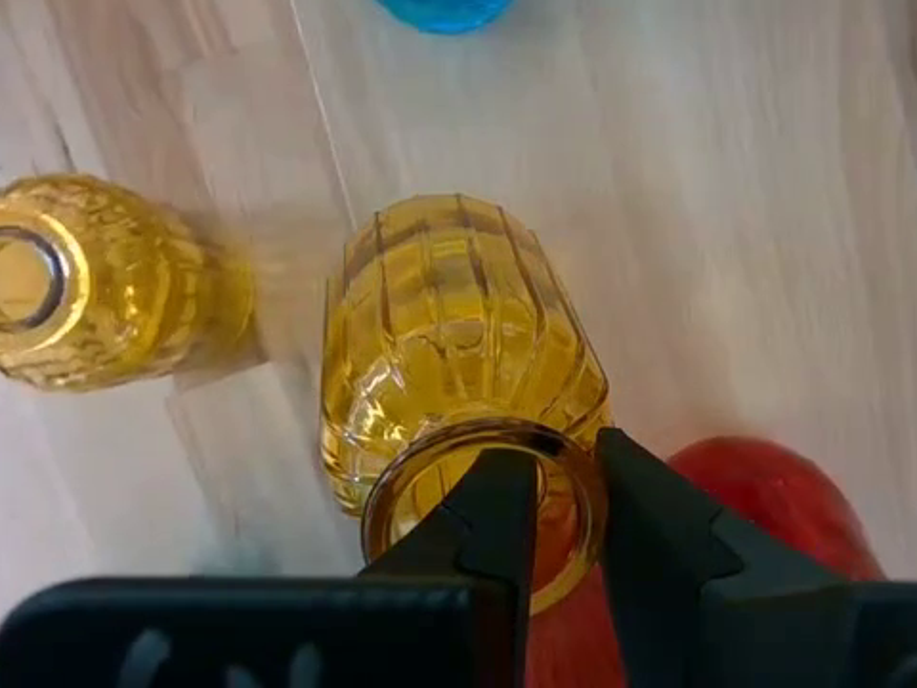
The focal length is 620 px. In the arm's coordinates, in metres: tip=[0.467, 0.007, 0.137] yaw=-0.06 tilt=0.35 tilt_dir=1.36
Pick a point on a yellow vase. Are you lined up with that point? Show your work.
Yellow vase: at (461, 365)
Going straight down, the gripper lands at: (571, 457)
Error right in the picture ≈ -0.020 m
Error up in the picture ≈ 0.016 m
Picture right, in the arm's axes = (cos(yaw), sin(yaw)) = (cos(-0.06), sin(-0.06)) = (0.998, -0.060)
Picture up, in the arm's axes = (-sin(yaw), cos(yaw)) = (0.060, 0.998)
Move = error right × picture right + error up × picture up = -0.020 × (0.998, -0.060) + 0.016 × (0.060, 0.998) = (-0.019, 0.017) m
Goal = tip + move = (0.467, 0.007) + (-0.019, 0.017) = (0.448, 0.024) m
Length of the move = √((-0.019)² + 0.017²) = 0.025 m
Lined up (within 0.02 m)? 0.025 ≥ 0.02, so no
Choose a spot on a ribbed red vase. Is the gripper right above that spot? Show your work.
Ribbed red vase: at (749, 471)
Going straight down, the gripper lands at: (571, 457)
Error right in the picture ≈ 0.062 m
Error up in the picture ≈ -0.017 m
Picture right, in the arm's axes = (cos(yaw), sin(yaw)) = (cos(-0.06), sin(-0.06)) = (0.998, -0.060)
Picture up, in the arm's axes = (-sin(yaw), cos(yaw)) = (0.060, 0.998)
Move = error right × picture right + error up × picture up = 0.062 × (0.998, -0.060) + (-0.017) × (0.060, 0.998) = (0.061, -0.021) m
Goal = tip + move = (0.467, 0.007) + (0.061, -0.021) = (0.528, -0.014) m
Length of the move = √(0.061² + (-0.021)²) = 0.065 m
Lined up (within 0.02 m)? 0.065 ≥ 0.02, so no
